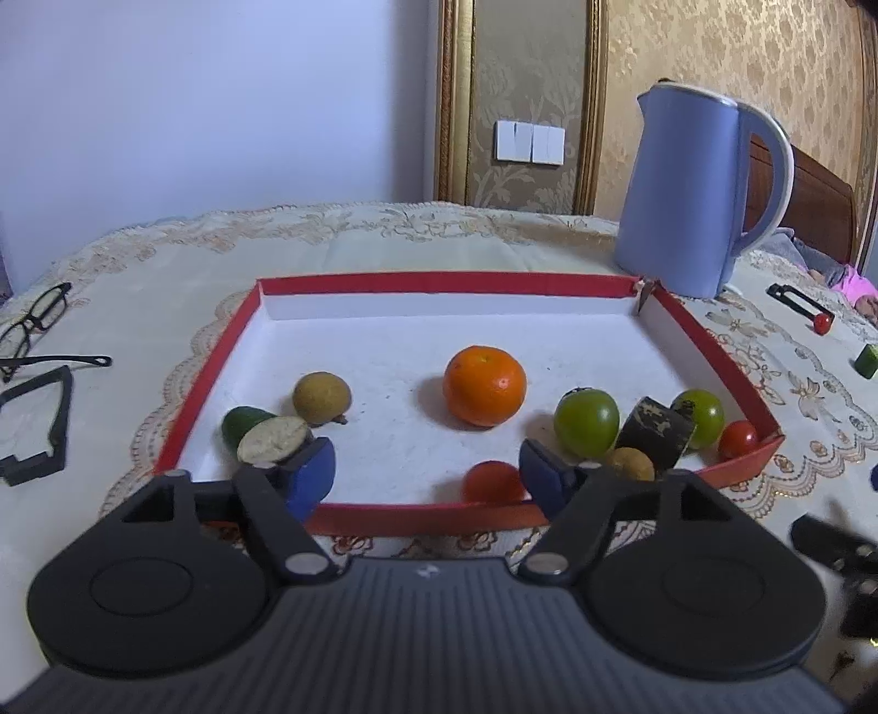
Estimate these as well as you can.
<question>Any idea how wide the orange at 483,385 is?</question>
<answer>4.1 centimetres</answer>
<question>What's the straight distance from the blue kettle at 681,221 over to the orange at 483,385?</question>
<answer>32.0 centimetres</answer>
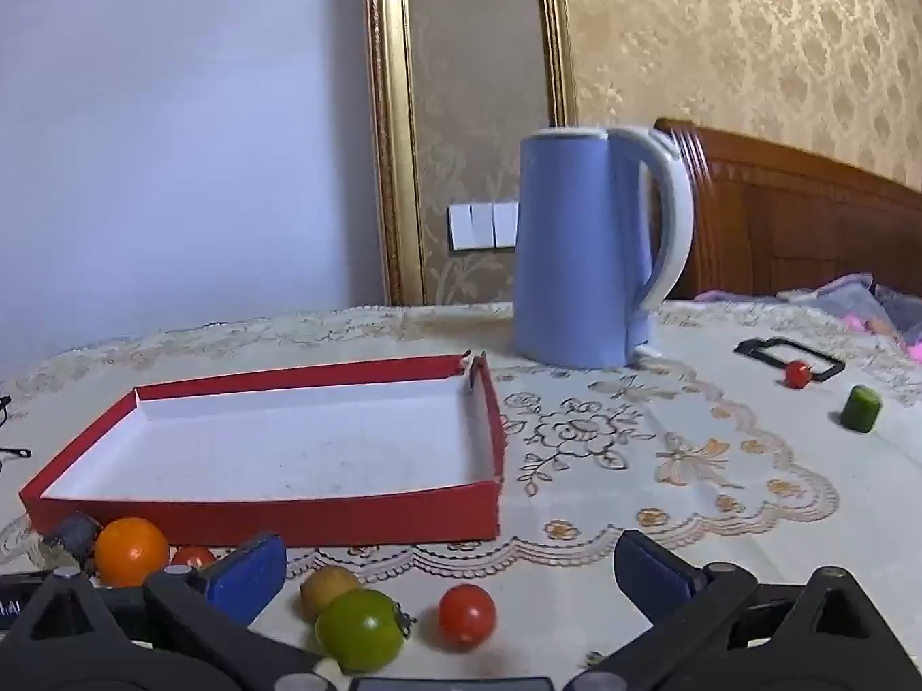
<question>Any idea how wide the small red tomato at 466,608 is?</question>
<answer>2.3 centimetres</answer>
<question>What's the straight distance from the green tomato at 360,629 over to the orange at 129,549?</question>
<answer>13.4 centimetres</answer>
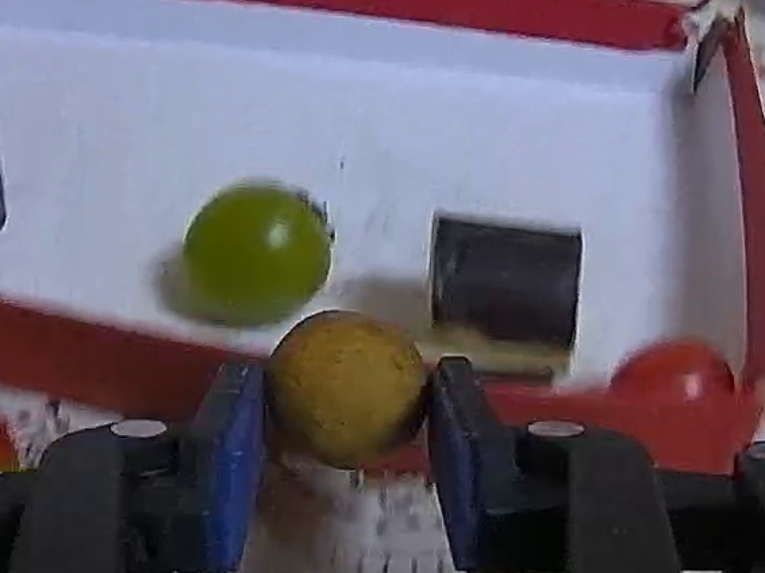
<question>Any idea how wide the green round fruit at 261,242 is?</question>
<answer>3.5 centimetres</answer>
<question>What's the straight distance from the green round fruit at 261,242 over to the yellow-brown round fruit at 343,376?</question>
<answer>10.6 centimetres</answer>
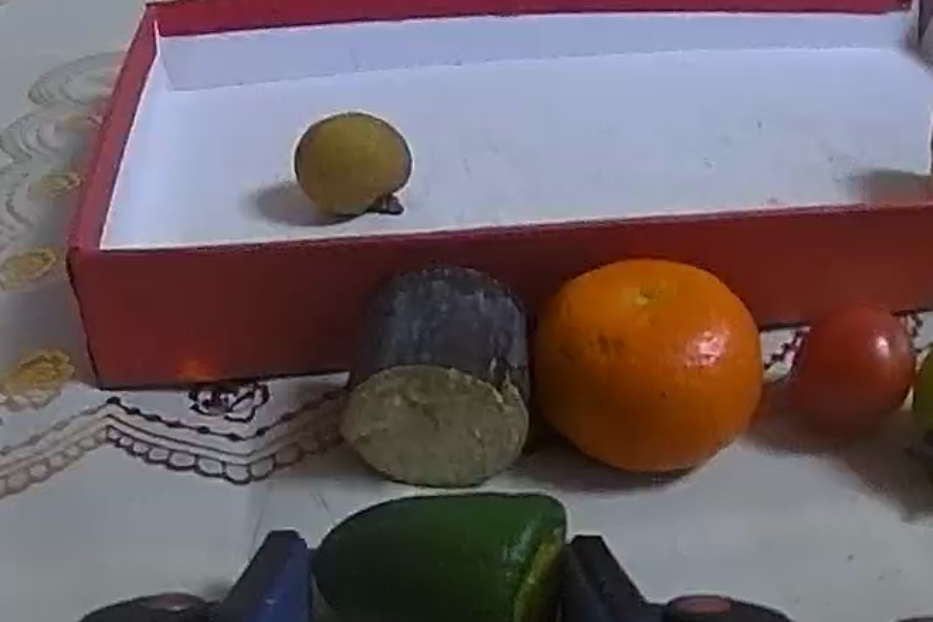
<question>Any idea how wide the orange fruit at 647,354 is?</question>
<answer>4.3 centimetres</answer>
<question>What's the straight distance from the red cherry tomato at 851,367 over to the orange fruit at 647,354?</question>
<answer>4.5 centimetres</answer>
